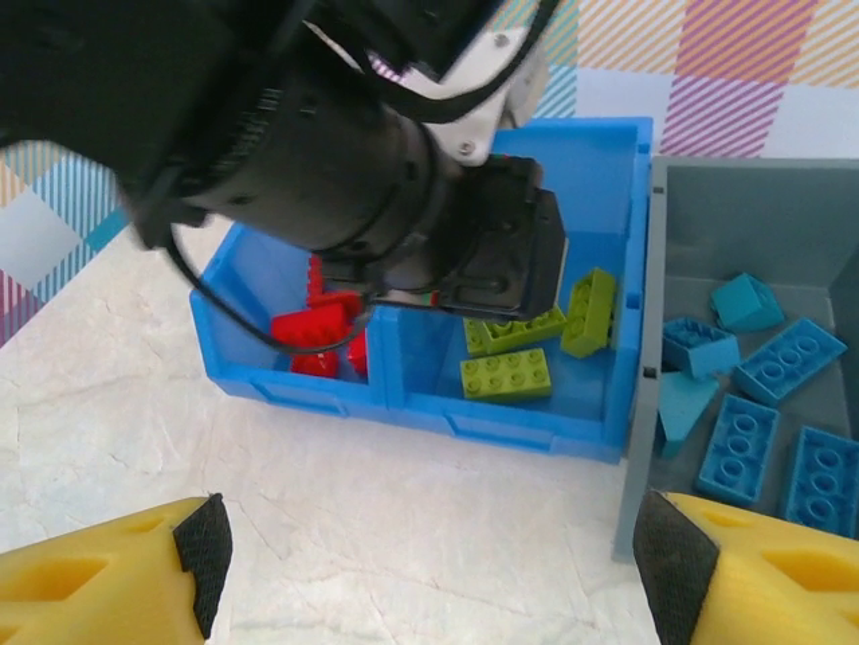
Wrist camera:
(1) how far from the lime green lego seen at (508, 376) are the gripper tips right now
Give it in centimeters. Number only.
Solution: 30.5
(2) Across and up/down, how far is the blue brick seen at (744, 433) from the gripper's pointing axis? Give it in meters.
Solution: 0.201 right, 0.136 down
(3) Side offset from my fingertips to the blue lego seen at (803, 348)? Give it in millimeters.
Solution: 261 right
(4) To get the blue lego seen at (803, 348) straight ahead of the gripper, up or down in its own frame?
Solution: down
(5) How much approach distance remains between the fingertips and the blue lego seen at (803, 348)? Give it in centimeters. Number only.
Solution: 25.1
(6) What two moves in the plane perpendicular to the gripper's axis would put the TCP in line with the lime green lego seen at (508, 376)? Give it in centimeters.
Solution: 6.0 right, 13.5 down
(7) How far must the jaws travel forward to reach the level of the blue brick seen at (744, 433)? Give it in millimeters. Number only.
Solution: 200
